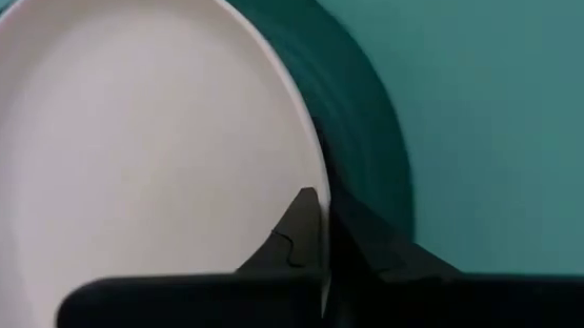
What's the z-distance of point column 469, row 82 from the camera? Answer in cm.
15.1
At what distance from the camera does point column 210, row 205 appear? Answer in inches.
5.3
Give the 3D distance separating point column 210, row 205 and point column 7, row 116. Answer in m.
0.110
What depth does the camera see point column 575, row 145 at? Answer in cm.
14.1
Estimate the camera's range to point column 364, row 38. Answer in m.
0.160
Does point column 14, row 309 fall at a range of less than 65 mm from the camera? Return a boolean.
False
